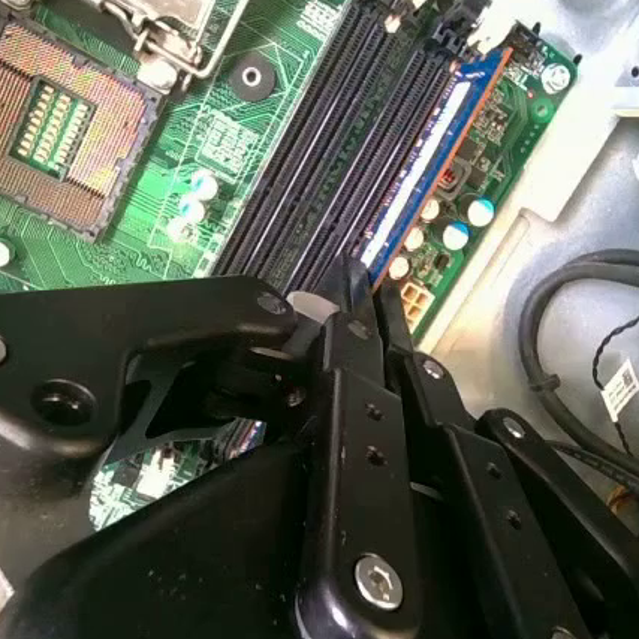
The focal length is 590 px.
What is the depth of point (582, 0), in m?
0.176
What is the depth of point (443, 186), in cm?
16.8
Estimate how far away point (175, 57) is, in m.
0.147
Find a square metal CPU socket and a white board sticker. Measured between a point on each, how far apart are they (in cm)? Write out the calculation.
Square metal CPU socket: at (50, 127), depth ≈ 15.0 cm
White board sticker: at (621, 388), depth ≈ 21.9 cm
Offset across the image ≈ 19.4 cm
Depth offset = 21.9 − 15.0 = 6.9 cm
Total distance = √(offset across the image² + depth offset²) = √(19.4² + 6.9²) = 20.6 cm
